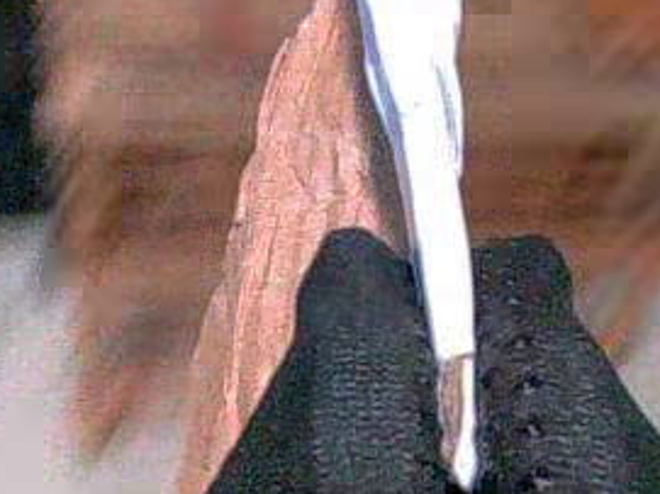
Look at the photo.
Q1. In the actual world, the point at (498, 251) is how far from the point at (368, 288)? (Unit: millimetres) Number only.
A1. 15

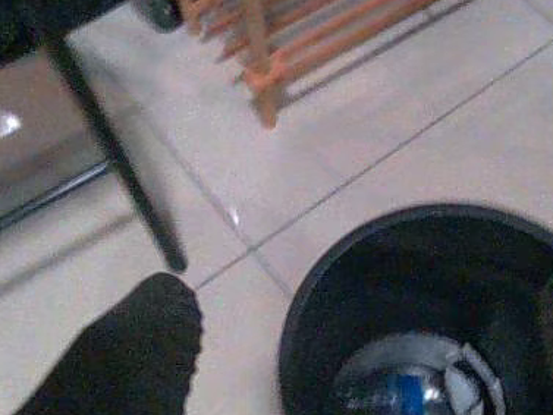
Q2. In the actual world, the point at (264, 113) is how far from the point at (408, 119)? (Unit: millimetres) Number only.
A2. 189

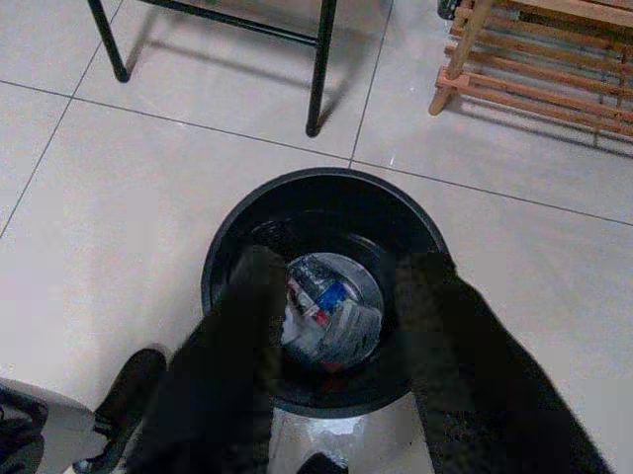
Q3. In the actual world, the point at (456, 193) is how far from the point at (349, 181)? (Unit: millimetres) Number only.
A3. 333

